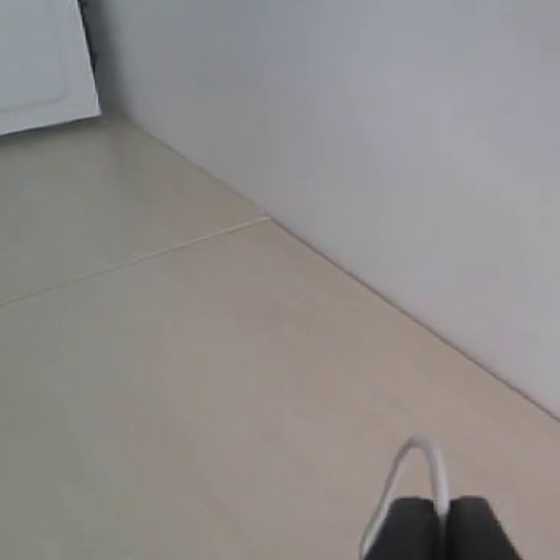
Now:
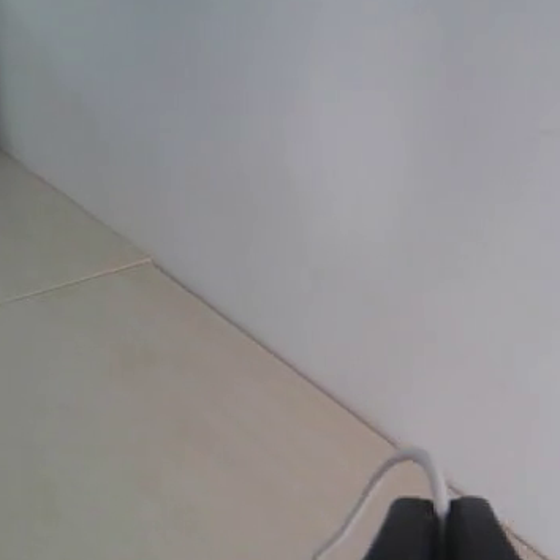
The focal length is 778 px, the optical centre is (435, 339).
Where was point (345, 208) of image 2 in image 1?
[469, 137]
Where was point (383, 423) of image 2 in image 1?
[512, 374]
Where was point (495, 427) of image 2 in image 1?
out of view
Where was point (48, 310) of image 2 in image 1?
[172, 267]
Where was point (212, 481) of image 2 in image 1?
[336, 433]
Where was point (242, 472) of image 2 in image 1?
[367, 424]
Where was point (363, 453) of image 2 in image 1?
[491, 406]
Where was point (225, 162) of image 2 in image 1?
[341, 102]
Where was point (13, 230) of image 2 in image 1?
[137, 192]
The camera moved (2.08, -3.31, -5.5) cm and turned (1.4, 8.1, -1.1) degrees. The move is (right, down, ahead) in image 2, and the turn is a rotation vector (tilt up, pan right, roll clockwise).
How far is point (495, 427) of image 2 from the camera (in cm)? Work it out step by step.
Same point in image 1: out of view, so can't triangulate
Depth by eye ≈ 67.8 cm
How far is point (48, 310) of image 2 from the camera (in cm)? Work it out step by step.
Same point in image 1: (172, 267)
Lens distortion: small
Corrected for the turn = (172, 267) rotated by (-1.4, -8.1, 1.1) degrees = (44, 276)
Shift in y = 276 - 310 = -34 px
Pixels from centre = 276 - 339 = -63 px
Depth = (focal length · move down - pixels from centre · move ahead) / shift = (778 · (-3.31) - (-63) · (-5.5)) / (-34) = (-2575.18 - 346.5) / (-34) = -2921.68 / (-34) = 85.9 cm
